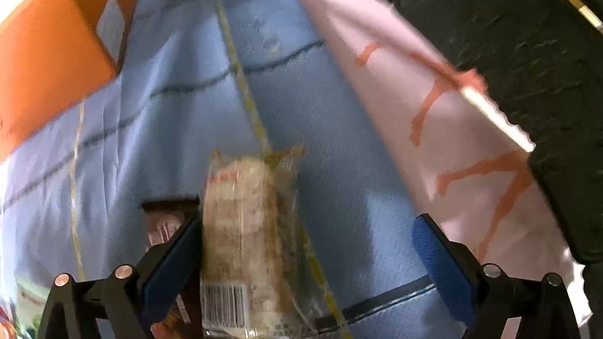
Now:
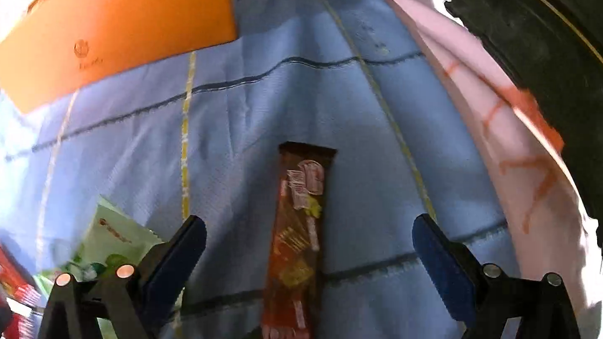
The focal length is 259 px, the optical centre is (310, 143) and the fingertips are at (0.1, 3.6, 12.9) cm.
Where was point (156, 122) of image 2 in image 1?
[56, 187]
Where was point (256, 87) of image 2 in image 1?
[128, 134]
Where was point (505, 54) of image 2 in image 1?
[424, 20]
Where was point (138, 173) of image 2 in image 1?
[49, 243]
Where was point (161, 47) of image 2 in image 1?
[52, 105]
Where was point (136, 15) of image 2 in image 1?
[25, 81]
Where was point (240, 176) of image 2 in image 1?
[112, 242]
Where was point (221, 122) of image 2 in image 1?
[99, 181]
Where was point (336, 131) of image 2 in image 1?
[201, 172]
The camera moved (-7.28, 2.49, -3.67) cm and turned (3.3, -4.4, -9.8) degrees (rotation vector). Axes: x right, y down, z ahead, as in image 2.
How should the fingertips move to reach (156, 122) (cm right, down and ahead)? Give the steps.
Same point in image 1: (56, 187)
Lens distortion: too large to triangulate
Depth: about 17.4 cm
Right of the camera: about -11.9 cm
Down from the camera: about -1.7 cm
From the fingertips = (right, down, depth) - fingertips = (-11.9, -1.7, 17.4) - (0.1, 3.6, 12.9) = (-12.0, -5.3, 4.5) cm
Is that point where the fingertips would close? no
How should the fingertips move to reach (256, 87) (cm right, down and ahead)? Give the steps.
Same point in image 1: (128, 134)
Lens distortion: too large to triangulate
Depth: about 19.5 cm
Right of the camera: about -4.2 cm
Down from the camera: about -4.4 cm
From the fingertips = (right, down, depth) - fingertips = (-4.2, -4.4, 19.5) - (0.1, 3.6, 12.9) = (-4.3, -8.0, 6.6) cm
Is that point where the fingertips would close? no
